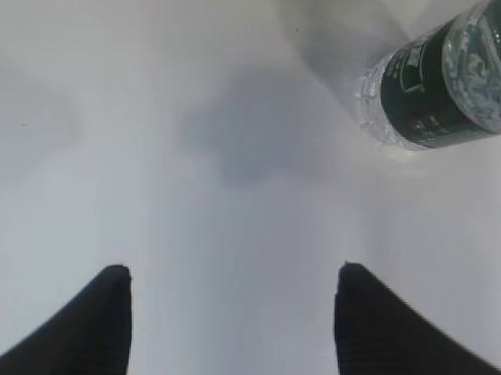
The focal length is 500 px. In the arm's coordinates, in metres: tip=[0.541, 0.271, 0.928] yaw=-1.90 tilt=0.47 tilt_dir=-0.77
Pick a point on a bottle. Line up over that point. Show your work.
Bottle: at (472, 81)
Going straight down, the gripper lands at: (173, 244)
Offset right in the image ~ 0.103 m
Offset up in the image ~ 0.070 m
Image right, in the arm's axes = (cos(yaw), sin(yaw)) = (cos(-1.90), sin(-1.90)) = (-0.323, -0.946)
Image up, in the arm's axes = (-sin(yaw), cos(yaw)) = (0.946, -0.323)
Move = offset right * image right + offset up * image up = 0.103 * (-0.323, -0.946) + 0.070 * (0.946, -0.323) = (0.033, -0.120) m
Target = tip + move = (0.541, 0.271) + (0.033, -0.120) = (0.574, 0.151) m
Length of the move = sqrt(0.033**2 + (-0.120)**2) = 0.124 m
Already lined up (within 0.02 m)? 0.124 >= 0.02, so no
